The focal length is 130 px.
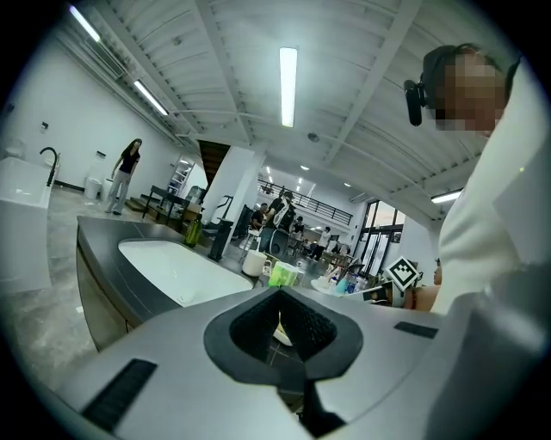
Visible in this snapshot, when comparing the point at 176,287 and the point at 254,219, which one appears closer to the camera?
the point at 176,287

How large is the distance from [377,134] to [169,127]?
533.6 centimetres

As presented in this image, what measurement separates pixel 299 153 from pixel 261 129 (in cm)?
101.0

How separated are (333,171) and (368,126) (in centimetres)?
126.3

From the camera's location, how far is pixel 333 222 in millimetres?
4847

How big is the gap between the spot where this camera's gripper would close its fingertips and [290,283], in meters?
0.37

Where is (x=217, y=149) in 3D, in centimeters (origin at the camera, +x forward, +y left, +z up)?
(362.3, 187.8, 228.5)

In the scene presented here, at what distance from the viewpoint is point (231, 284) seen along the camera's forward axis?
0.39 metres

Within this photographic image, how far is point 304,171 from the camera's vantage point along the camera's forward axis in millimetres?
4282

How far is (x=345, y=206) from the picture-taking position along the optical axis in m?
4.80

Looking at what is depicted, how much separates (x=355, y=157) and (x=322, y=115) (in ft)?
3.68

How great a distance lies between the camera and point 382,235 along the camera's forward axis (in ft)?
15.18

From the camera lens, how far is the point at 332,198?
188.64 inches

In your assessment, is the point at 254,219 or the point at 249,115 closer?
the point at 249,115

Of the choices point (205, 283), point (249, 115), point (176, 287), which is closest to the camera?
point (176, 287)

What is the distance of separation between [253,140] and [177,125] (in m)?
2.57

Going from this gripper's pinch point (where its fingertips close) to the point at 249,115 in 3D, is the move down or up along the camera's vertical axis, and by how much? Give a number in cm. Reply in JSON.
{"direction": "up", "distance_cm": 195.4}

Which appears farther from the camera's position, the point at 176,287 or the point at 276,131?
the point at 276,131

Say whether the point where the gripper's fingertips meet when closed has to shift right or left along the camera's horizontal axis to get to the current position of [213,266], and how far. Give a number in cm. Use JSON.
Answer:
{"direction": "left", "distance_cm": 25.3}

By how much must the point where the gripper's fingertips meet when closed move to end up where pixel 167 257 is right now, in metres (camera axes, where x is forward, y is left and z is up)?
(0.251, 0.381, -0.070)

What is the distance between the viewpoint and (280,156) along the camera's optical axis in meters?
2.89

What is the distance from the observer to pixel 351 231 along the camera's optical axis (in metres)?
4.82

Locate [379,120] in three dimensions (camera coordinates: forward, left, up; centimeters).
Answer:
(125.0, -143.1, 141.1)

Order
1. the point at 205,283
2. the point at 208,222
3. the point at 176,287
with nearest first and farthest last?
1. the point at 176,287
2. the point at 205,283
3. the point at 208,222

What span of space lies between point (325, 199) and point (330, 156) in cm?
264.0

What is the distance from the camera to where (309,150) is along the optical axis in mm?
2655

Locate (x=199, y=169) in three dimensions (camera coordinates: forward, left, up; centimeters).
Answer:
(427.3, 289.2, 195.1)
